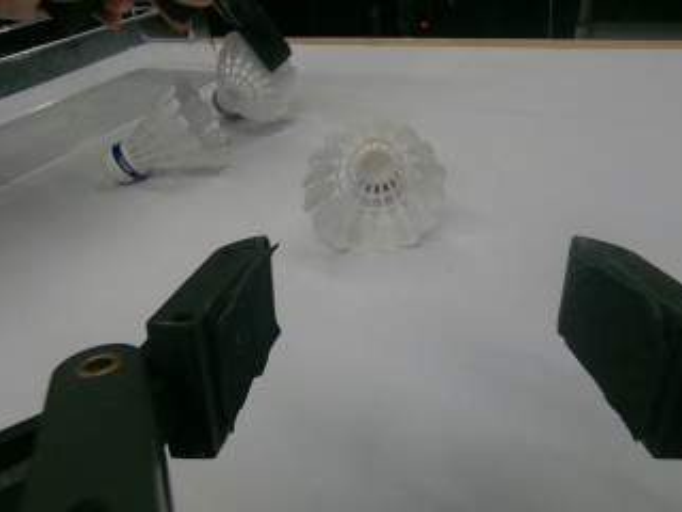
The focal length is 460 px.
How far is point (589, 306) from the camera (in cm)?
9.0
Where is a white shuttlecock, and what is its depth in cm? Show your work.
Location: (374, 184)
Endpoints: (306, 191), (444, 180)
Apparent size = √((444 - 306)² + (191 - 180)²) = 138 px
True size ≈ 6.3 cm
Distance = focal length · true size / apparent size = 460 · 6.3 / 138 = 21.0 cm
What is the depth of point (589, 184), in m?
0.245
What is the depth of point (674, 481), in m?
0.126
